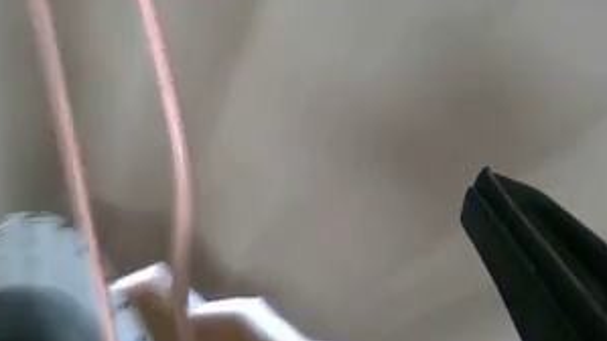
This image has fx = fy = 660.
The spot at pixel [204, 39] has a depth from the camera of 0.572 m.
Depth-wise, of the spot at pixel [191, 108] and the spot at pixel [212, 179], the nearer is the spot at pixel [191, 108].
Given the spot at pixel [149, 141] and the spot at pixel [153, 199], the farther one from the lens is the spot at pixel [153, 199].
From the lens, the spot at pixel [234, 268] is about 1.012 m away.
